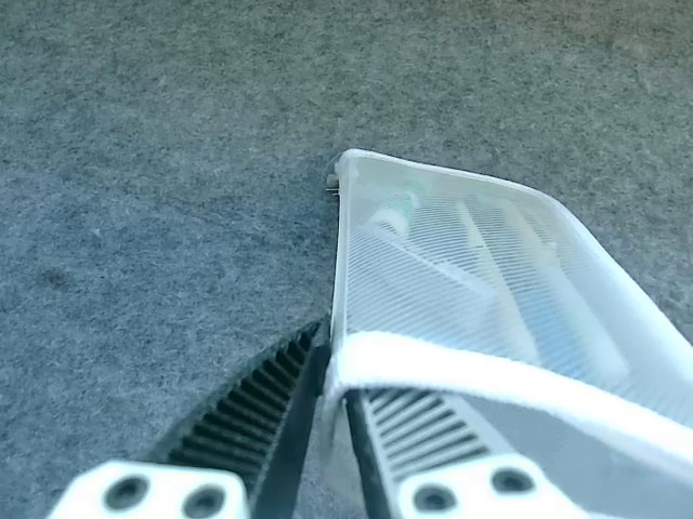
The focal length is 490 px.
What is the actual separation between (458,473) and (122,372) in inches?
8.50

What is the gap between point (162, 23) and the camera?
0.332m

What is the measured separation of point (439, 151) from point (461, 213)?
5.8cm

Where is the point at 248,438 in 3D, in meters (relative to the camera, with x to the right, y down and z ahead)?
(-0.018, 0.033, 0.091)

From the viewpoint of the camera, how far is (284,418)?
0.097m

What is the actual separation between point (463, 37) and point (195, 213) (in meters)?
0.217

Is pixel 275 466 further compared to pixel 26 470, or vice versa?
pixel 26 470

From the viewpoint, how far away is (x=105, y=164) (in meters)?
0.290

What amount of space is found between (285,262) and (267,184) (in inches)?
2.01

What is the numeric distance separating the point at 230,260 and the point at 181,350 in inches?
2.13

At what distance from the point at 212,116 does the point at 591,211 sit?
236mm

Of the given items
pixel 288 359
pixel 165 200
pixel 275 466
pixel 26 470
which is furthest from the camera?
pixel 165 200

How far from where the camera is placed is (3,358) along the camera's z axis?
0.806ft

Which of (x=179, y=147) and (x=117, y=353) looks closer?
(x=117, y=353)

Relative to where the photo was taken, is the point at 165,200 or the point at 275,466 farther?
the point at 165,200

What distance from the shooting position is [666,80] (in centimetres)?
32.9

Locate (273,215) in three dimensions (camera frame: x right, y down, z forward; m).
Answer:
(-0.042, -0.025, 0.281)

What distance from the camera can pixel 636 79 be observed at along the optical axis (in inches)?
12.93

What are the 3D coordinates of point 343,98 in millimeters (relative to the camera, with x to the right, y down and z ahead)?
(-1, -103, 314)

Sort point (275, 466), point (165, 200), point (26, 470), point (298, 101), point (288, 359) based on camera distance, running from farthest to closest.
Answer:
point (298, 101), point (165, 200), point (26, 470), point (288, 359), point (275, 466)

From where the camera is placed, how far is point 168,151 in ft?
0.966

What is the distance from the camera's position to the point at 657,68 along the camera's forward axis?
333 mm

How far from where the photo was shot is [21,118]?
0.984 ft
